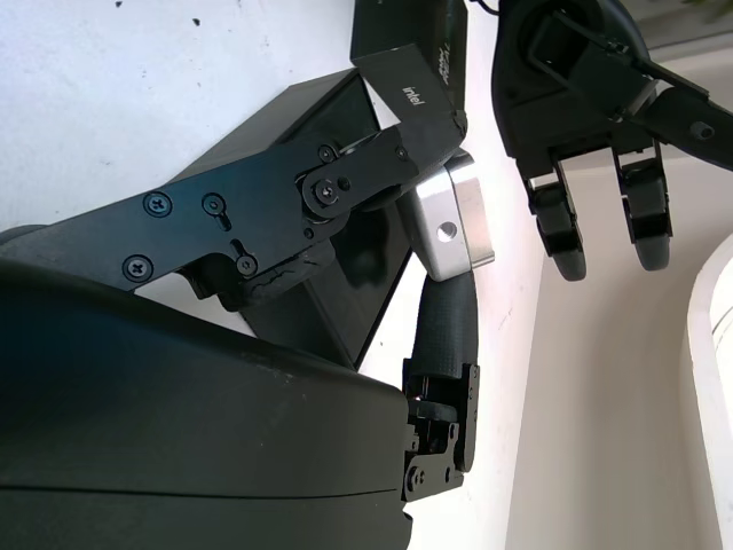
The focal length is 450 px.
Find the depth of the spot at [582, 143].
The spot at [582, 143] sits about 28.0 cm away.
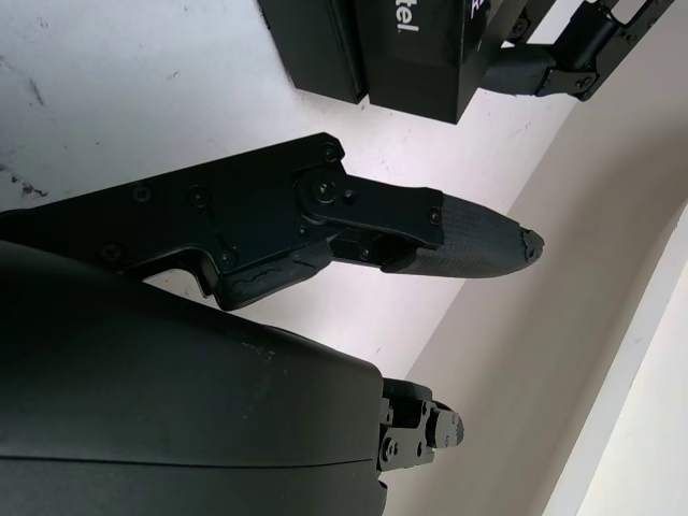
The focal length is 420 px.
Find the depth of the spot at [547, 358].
The spot at [547, 358] sits about 55.1 cm away.
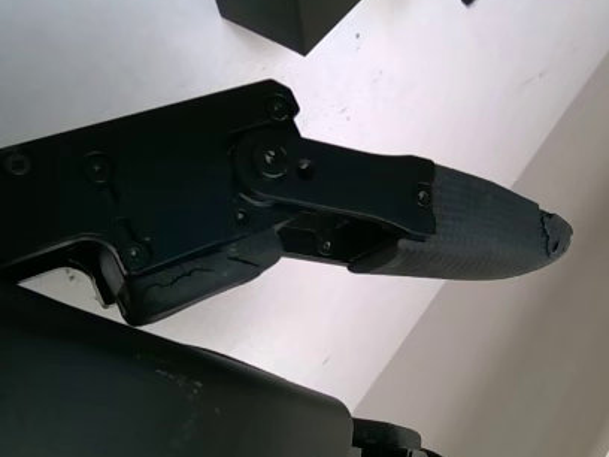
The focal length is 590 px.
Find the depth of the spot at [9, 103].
The spot at [9, 103] sits about 13.9 cm away.
